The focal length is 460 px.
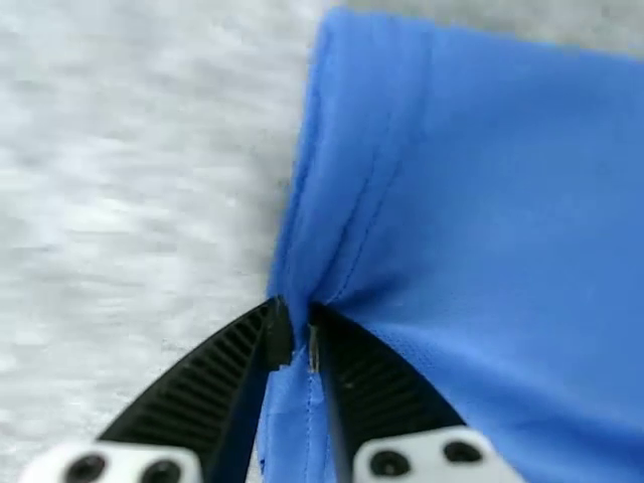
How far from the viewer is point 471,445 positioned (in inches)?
3.05

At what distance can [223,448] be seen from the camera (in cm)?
8.2

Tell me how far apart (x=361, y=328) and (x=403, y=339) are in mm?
31

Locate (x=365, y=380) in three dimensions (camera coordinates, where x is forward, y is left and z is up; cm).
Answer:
(9.6, -1.2, -3.0)

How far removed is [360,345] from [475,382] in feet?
0.196

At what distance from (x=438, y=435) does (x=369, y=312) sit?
5.7 centimetres

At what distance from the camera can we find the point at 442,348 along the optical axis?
141 millimetres

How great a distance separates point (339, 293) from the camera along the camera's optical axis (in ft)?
0.432

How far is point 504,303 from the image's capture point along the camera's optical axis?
0.135 m

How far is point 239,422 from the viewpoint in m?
0.094

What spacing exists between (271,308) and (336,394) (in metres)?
0.039

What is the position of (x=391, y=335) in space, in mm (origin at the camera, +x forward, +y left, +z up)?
(139, -25, -30)

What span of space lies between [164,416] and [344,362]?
3.9cm

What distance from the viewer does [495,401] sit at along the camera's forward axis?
15.0 centimetres

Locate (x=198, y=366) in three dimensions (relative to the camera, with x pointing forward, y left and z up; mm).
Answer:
(100, 24, -28)

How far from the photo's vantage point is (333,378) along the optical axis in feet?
0.319

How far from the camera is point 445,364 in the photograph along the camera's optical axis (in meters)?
0.143

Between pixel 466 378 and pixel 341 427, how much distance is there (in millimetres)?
75
